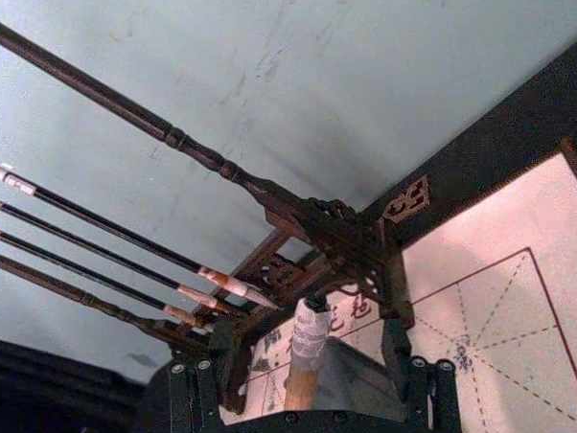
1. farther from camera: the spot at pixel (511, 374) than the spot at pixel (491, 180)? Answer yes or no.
no
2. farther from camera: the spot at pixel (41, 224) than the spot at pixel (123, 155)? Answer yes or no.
no
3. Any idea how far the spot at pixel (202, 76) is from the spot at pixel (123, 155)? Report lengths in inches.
6
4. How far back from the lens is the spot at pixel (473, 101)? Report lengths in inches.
12
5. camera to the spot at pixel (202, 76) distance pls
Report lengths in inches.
13
